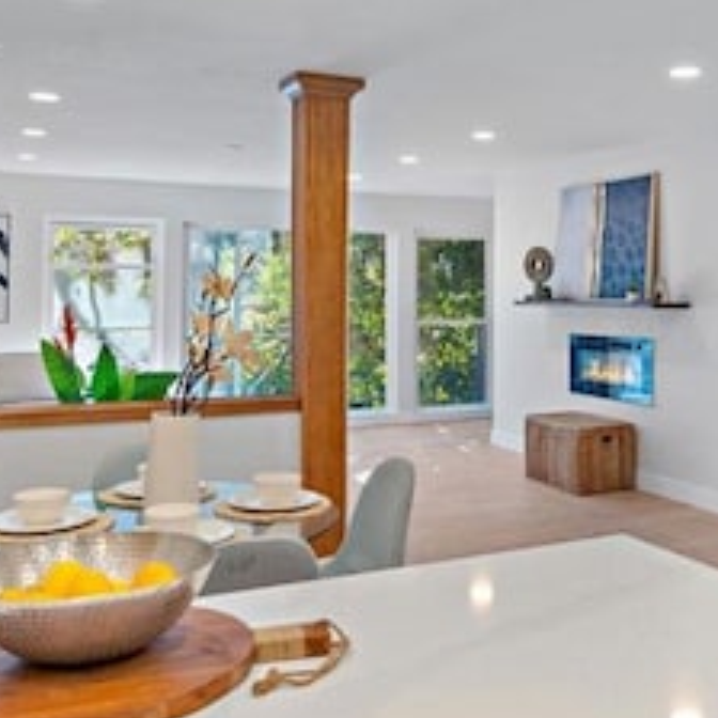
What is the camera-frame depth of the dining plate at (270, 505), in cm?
295.8
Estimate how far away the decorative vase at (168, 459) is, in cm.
288.3
